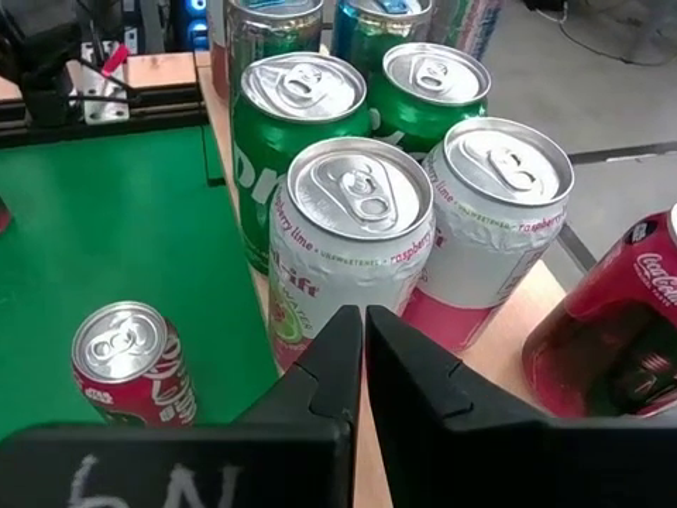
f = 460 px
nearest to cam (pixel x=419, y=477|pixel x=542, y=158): pixel x=419, y=477
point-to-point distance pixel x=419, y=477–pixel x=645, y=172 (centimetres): 241.2
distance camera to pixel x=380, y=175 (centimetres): 17.5
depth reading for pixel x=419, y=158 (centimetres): 22.8
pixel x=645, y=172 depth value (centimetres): 203.4
